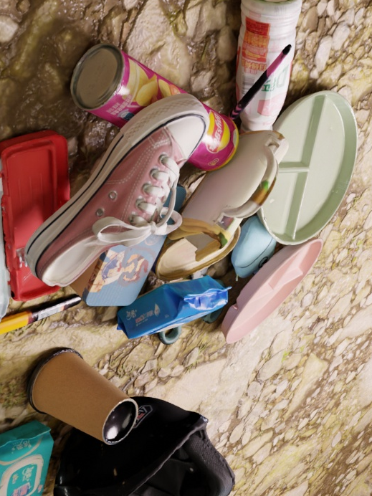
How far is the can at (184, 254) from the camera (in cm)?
88.8
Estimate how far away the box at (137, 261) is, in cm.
78.1
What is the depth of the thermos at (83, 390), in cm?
84.2
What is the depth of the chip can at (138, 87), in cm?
71.1
